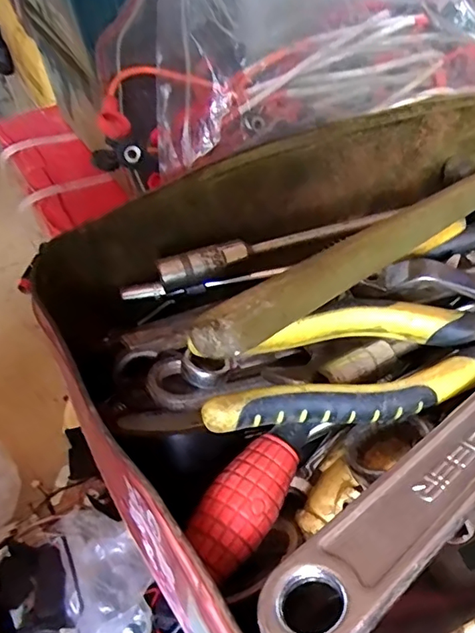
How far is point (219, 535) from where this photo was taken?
0.599 feet

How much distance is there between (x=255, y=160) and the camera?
1.090ft

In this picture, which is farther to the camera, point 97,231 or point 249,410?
point 97,231

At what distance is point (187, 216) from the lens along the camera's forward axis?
0.324 m

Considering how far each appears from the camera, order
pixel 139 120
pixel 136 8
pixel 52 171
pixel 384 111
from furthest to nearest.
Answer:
pixel 52 171, pixel 139 120, pixel 384 111, pixel 136 8

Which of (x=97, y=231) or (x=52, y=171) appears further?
(x=52, y=171)

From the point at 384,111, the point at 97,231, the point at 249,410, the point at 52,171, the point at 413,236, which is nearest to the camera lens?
the point at 249,410

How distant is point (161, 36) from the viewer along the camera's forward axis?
0.949 feet

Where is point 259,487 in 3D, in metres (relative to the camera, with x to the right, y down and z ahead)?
(0.009, 0.066, 0.192)

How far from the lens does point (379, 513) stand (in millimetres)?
156

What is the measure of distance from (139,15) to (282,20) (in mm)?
120

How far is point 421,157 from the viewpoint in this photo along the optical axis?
1.303ft

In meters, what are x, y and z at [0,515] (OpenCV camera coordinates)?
(-0.340, 0.290, 0.753)

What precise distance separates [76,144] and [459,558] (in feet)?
1.503

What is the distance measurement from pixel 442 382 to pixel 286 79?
0.828ft

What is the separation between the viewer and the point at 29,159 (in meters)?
0.488

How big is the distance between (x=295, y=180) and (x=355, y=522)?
254 mm

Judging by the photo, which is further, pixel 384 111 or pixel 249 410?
pixel 384 111

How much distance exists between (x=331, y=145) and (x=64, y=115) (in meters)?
0.284

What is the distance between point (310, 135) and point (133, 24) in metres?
0.120

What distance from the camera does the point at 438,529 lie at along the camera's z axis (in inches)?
5.79

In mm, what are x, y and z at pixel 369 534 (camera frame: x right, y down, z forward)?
(41, 68, 151)

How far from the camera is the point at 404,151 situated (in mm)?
386
